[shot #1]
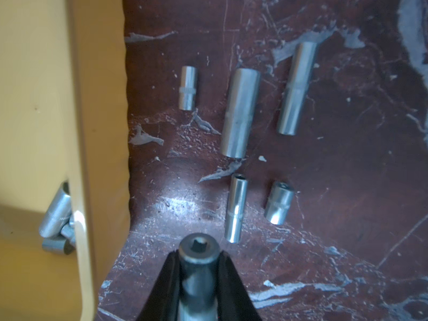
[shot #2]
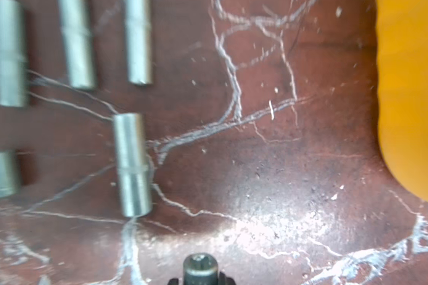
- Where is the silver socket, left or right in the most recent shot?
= left
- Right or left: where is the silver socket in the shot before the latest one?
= right
